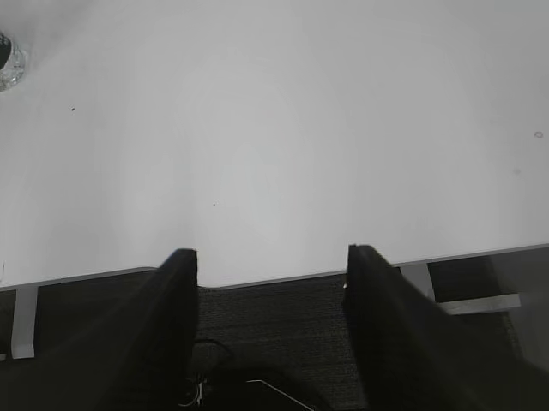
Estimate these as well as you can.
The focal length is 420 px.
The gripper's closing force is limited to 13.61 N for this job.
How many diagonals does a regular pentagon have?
Five diagonals
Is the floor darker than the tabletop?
Yes, it is darker.
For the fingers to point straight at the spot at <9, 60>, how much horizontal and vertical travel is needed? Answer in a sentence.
The sideways and vertical offset from the gripper's axis to the spot at <9, 60> is 23.7 cm to the left and 2.0 cm up.
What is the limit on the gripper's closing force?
The closing force is limited to 13.61 N.
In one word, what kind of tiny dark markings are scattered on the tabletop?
Specks
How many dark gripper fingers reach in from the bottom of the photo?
There are two dark gripper fingers.
